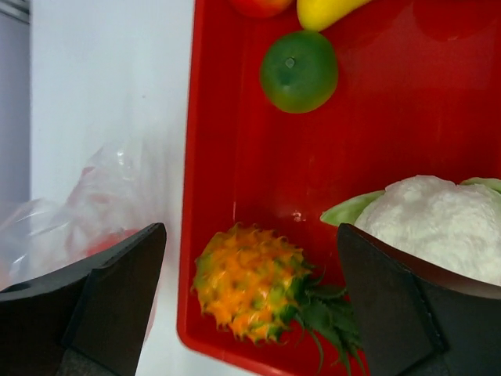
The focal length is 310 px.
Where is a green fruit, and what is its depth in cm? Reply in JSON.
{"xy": [298, 74], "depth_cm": 27.3}
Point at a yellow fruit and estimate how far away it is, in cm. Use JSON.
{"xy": [317, 15], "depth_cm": 27.6}
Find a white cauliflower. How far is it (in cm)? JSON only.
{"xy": [439, 221], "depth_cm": 21.0}
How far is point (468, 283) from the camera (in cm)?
7.8
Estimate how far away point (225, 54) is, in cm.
31.5
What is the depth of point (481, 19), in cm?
26.3
